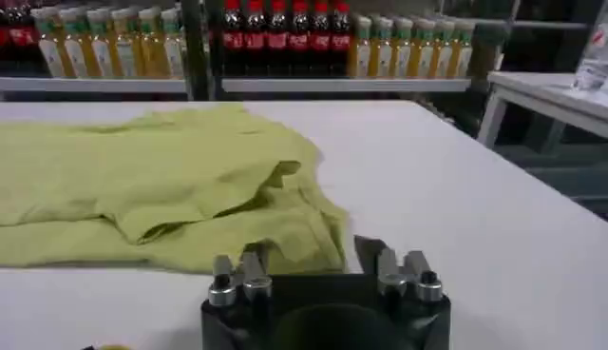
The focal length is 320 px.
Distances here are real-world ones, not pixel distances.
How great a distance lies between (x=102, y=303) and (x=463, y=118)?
4.335 ft

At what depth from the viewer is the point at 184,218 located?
25.8 cm

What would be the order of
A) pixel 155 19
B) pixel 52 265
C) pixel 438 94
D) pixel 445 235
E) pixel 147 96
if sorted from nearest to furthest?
1. pixel 52 265
2. pixel 445 235
3. pixel 155 19
4. pixel 147 96
5. pixel 438 94

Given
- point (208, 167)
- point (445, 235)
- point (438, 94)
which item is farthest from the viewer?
point (438, 94)

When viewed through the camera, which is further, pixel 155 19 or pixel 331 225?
pixel 155 19

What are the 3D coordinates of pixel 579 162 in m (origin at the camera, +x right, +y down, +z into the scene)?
(1.920, -0.134, 2.196)

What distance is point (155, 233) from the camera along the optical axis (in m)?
0.245

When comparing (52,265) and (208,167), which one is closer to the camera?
(52,265)

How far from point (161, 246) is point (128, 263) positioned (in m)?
0.024

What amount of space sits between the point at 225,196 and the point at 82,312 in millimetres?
129

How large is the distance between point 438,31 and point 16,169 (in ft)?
3.816

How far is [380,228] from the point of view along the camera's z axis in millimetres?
273

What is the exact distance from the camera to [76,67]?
980 millimetres

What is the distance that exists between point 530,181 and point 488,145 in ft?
2.530

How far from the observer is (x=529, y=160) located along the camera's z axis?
219.1 cm

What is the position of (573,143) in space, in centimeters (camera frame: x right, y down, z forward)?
(203.7, -29.1, 238.7)

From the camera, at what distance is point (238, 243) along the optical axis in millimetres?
238

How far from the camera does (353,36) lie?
1054mm

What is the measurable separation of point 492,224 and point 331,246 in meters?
0.157

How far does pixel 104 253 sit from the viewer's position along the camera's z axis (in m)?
0.226

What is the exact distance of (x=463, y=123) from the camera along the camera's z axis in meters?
1.240

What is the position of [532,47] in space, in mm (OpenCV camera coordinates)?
(1411, -840, 1955)

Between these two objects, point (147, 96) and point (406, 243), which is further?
point (147, 96)
